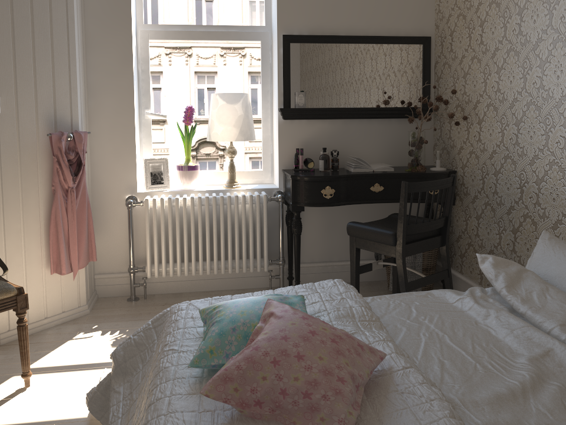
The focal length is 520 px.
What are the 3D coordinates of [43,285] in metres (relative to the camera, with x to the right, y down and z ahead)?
(-1.36, 0.41, 3.00)

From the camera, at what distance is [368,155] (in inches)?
144

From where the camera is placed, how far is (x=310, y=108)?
3.45m

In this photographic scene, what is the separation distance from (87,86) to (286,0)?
4.68 feet

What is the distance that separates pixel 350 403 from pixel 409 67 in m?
2.86

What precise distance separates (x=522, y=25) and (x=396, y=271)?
5.13 ft

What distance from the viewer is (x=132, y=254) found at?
3405 millimetres

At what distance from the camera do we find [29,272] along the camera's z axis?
9.57 feet

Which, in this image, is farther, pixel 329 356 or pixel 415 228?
pixel 415 228

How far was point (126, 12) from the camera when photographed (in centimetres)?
321

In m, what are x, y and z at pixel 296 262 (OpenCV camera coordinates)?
(0.09, 0.31, 3.37)

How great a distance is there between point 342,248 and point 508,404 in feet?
7.93

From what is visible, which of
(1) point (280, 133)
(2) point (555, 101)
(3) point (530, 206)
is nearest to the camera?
(2) point (555, 101)

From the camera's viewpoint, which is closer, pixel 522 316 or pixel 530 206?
pixel 522 316

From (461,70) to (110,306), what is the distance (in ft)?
8.81

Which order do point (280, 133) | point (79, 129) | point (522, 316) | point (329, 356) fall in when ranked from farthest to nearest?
point (280, 133) → point (79, 129) → point (522, 316) → point (329, 356)

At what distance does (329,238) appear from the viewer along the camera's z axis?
371cm

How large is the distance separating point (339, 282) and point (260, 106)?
198 cm

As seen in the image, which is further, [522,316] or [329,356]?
[522,316]

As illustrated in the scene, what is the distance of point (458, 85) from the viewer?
3294mm

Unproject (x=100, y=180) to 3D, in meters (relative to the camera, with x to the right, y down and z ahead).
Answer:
(-1.20, -0.21, 3.39)

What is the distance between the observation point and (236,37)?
3.58 metres

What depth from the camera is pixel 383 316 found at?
1.91 m
